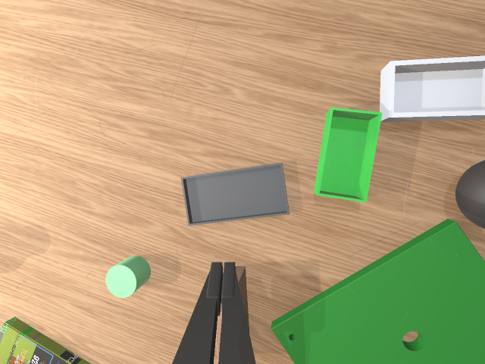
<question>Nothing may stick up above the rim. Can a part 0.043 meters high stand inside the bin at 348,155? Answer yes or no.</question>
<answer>No.</answer>
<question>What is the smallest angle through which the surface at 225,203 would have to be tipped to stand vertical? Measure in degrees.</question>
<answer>90</answer>
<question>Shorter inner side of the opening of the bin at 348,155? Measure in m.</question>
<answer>0.035</answer>
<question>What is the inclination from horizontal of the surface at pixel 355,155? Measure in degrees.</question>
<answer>0</answer>
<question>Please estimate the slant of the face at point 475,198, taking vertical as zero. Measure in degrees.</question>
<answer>27</answer>
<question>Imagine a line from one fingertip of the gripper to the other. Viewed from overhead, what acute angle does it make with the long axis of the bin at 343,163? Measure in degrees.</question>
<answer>81</answer>
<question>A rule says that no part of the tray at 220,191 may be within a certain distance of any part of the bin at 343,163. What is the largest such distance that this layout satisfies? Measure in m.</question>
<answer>0.025</answer>
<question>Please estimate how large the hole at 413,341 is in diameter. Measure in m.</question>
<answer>0.018</answer>
